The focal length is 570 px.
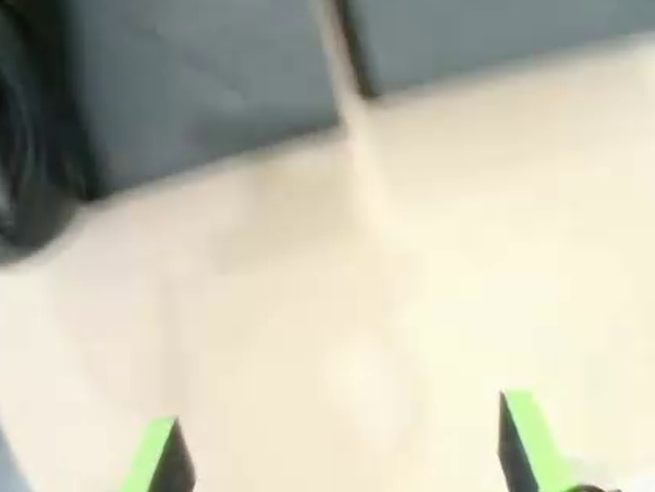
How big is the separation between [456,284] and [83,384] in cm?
27.1

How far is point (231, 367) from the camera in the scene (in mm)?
377

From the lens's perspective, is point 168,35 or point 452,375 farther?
point 452,375

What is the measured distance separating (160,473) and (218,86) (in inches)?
8.52

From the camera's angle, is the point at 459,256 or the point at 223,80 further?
the point at 459,256

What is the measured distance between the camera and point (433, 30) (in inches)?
11.45

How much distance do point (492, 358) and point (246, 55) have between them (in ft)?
0.85

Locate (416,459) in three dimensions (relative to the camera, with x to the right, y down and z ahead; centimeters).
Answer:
(6.4, 15.5, 39.0)

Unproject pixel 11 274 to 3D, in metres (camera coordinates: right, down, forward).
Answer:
(-0.225, 0.020, 0.364)

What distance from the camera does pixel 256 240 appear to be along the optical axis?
1.212 feet

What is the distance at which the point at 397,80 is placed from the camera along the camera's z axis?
0.979ft

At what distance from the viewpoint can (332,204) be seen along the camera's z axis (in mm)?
369

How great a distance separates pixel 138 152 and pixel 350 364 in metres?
0.20

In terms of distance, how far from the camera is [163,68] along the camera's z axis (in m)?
0.28

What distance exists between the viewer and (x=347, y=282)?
1.228 feet

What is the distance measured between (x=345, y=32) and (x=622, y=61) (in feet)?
0.70

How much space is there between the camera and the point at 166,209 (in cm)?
36.5

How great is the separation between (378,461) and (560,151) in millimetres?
255

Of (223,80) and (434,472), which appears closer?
(223,80)

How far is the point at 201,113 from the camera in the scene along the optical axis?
291 mm

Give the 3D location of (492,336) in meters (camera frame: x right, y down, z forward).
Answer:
(0.115, 0.063, 0.382)
